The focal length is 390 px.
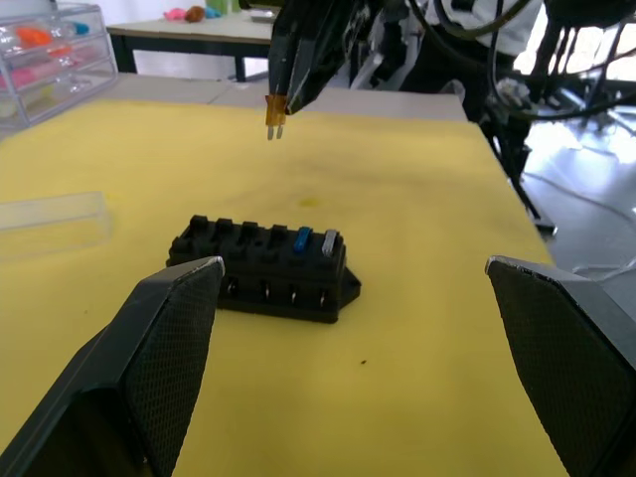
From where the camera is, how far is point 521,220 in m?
0.290

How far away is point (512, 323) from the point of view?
0.090m

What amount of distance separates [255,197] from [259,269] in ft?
0.414

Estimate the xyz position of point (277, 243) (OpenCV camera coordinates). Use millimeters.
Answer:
(-19, 4, 205)

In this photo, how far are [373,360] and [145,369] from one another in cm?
13.3

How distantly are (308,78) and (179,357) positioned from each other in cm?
12.6

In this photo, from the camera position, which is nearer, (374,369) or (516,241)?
(374,369)

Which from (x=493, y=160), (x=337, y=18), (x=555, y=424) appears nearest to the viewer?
(x=555, y=424)

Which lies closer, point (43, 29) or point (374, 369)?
point (374, 369)

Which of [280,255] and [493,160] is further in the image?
[493,160]

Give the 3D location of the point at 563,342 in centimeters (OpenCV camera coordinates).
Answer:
(4.6, 2.0, 7.1)

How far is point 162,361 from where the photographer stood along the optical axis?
0.065 metres

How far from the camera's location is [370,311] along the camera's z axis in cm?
20.5

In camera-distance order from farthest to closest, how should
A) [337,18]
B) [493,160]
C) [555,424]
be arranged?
[493,160] → [337,18] → [555,424]

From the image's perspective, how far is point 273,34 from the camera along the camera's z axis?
170 mm

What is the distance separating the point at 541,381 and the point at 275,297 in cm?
13.5

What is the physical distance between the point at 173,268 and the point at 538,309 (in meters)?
0.078

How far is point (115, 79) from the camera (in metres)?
0.689

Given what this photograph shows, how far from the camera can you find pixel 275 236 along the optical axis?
0.207 meters

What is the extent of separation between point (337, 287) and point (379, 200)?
136 millimetres

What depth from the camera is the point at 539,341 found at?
0.079 meters

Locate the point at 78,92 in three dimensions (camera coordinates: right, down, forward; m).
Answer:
(-0.358, -0.217, 0.583)

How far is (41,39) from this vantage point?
1.674 feet
